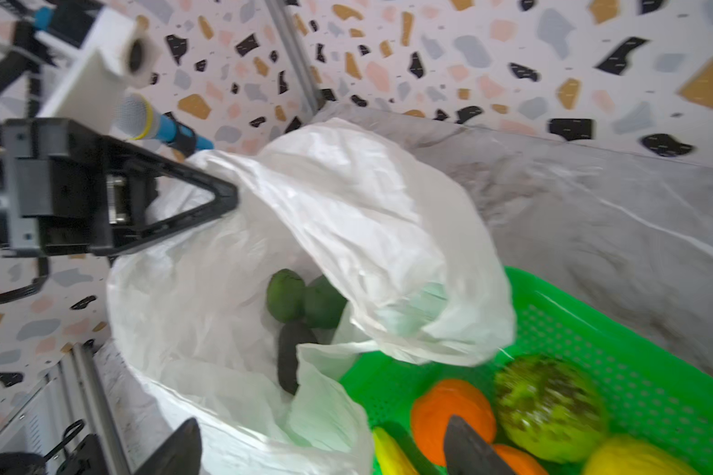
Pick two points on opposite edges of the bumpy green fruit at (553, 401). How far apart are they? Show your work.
Actual span ≈ 7.6 cm
Edge pixels: (516, 444), (582, 369)
Apparent span = √((582 − 516)² + (444 − 369)²) = 100 px
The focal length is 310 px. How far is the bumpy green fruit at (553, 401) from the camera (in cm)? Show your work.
Depth = focal length × actual span ÷ apparent span = 310 × 7.6 ÷ 100 = 23.6 cm
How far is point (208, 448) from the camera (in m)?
0.177
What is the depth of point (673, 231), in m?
0.324
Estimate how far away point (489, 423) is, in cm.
25.4
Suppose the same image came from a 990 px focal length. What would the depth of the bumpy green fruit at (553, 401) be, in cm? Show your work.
Depth = focal length × actual span ÷ apparent span = 990 × 7.6 ÷ 100 = 75.2 cm
